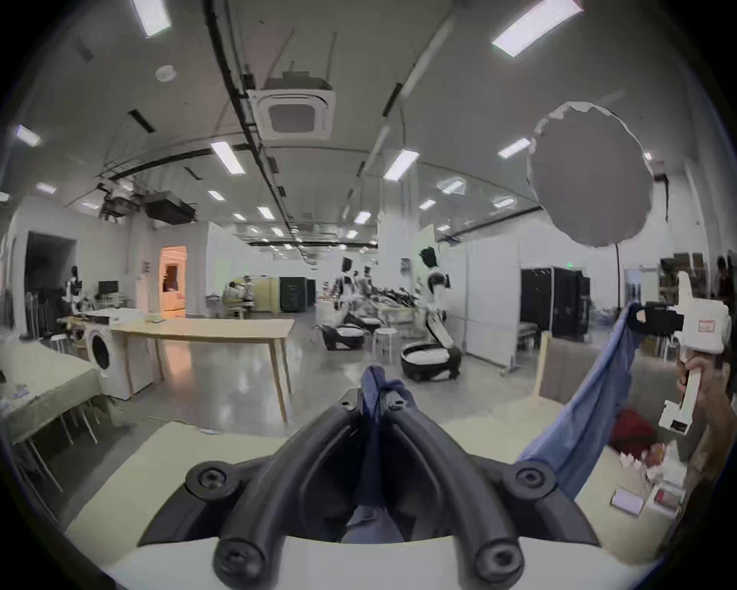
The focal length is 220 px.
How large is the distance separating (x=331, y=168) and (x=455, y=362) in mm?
6830

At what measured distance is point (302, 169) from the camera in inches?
251.26

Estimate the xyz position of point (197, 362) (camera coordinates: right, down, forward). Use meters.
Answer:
(-2.646, 1.025, 2.584)

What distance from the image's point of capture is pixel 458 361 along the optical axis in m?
2.341

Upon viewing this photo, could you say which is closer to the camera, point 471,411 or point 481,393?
point 471,411

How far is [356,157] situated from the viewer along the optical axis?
582.8cm

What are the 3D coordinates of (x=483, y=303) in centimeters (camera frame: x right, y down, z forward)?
(167.2, 11.8, 289.3)

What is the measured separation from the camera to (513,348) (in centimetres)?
236.2

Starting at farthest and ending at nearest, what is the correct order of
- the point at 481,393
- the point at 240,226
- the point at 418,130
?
1. the point at 240,226
2. the point at 418,130
3. the point at 481,393

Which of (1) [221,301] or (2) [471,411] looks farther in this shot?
(1) [221,301]

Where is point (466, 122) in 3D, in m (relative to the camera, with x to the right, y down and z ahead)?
(2.393, -4.259, 3.898)

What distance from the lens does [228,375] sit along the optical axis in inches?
91.68

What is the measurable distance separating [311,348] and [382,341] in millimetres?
1280

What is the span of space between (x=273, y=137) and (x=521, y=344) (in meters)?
5.315

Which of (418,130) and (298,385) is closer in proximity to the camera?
(298,385)

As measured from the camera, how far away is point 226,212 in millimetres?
7129

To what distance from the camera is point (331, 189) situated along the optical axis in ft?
25.629

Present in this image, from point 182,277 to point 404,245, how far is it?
6945mm

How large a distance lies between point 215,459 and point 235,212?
358.50 inches

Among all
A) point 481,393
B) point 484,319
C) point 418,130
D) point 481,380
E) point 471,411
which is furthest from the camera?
point 418,130

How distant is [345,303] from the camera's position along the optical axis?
11.919 feet

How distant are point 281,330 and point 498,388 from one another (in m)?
2.288

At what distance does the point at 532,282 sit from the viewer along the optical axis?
3504mm
